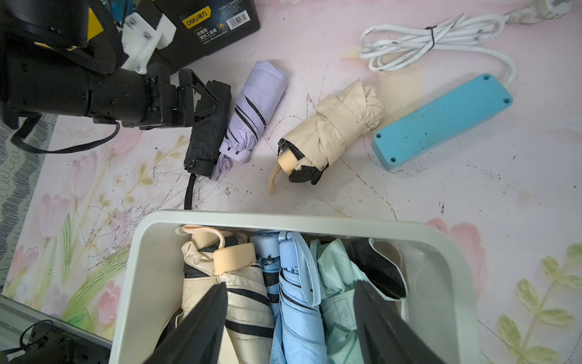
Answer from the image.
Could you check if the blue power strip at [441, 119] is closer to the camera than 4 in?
No
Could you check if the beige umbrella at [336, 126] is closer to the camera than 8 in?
No
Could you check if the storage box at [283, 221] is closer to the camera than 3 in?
No
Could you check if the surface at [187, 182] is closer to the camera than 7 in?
No
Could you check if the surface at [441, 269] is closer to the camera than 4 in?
No
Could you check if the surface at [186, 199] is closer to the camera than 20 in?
Yes
